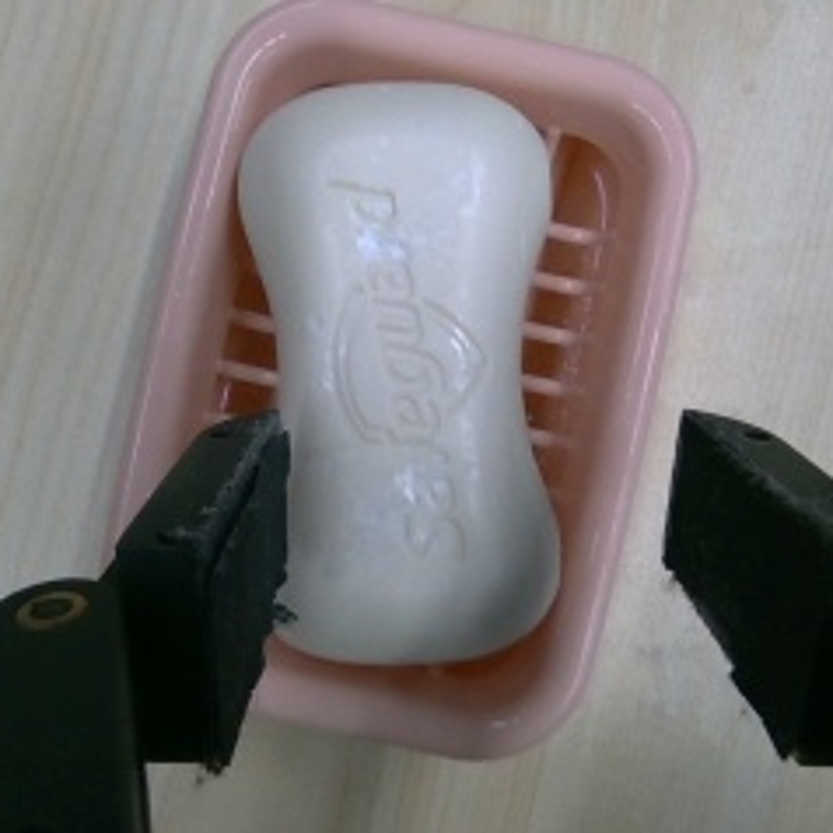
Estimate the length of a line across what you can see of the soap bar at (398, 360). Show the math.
Physical span ≈ 8.9 cm
Edge pixels: (390, 84), (407, 661)
Span in the image = √((407 - 390)² + (661 - 84)²) = 577 px
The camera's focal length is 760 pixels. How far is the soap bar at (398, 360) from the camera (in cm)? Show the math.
Distance = focal length × physical span / span in the image = 760 × 8.9 / 577 = 11.7 cm
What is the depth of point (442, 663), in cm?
13.3
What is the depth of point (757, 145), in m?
0.16
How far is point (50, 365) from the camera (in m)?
0.16
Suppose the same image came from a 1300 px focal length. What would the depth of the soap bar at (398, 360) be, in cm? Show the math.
Distance = focal length × physical span / span in the image = 1300 × 8.9 / 577 = 20.1 cm
